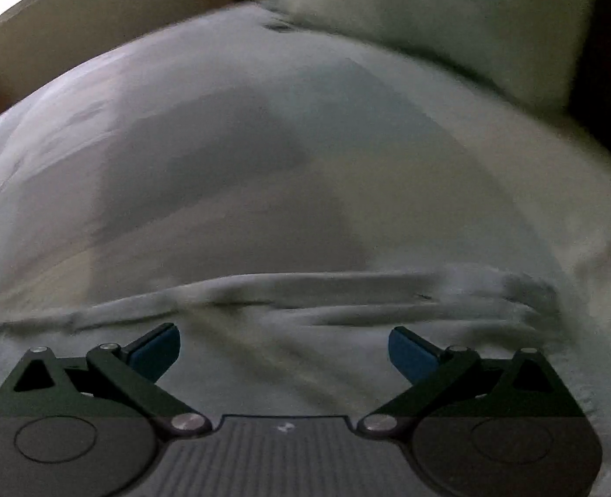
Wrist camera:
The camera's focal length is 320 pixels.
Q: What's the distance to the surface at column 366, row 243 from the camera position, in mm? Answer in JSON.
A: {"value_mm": 270}
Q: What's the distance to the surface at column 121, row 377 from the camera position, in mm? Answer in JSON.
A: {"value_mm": 70}
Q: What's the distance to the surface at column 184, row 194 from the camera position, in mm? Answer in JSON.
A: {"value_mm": 324}
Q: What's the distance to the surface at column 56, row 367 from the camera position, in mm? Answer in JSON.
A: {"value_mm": 65}
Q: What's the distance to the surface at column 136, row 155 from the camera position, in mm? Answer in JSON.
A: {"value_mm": 377}
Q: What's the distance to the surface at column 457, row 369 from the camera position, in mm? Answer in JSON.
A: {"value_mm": 78}
